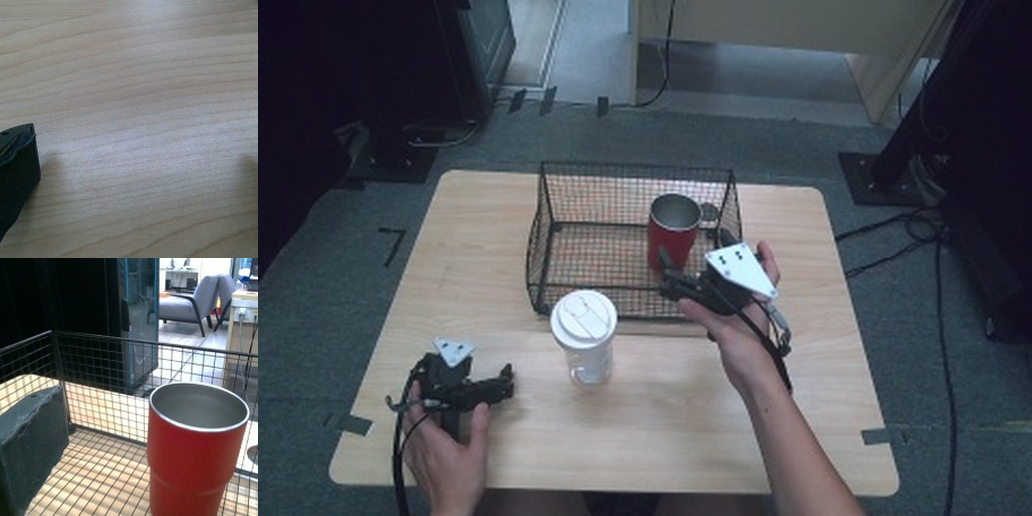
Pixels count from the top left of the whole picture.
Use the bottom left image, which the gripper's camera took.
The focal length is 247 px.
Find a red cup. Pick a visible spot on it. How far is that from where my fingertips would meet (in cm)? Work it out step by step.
Where the fingertips would meet: at (178, 394), depth ≈ 11.2 cm
Red cup: at (196, 453), depth ≈ 18.1 cm
Forward = object depth - fingertip depth = 18.1 - 11.2 = 6.9 cm
Right of the fingertips ≈ 1.9 cm
Down from the fingertips ≈ 4.7 cm
Distance = sqrt(forward^2 + right^2 + down^2) = sqrt(6.9^2 + 1.9^2 + 4.7^2) = 8.6 cm
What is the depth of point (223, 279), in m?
3.33
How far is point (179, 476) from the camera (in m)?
0.20
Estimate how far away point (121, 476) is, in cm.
31.7
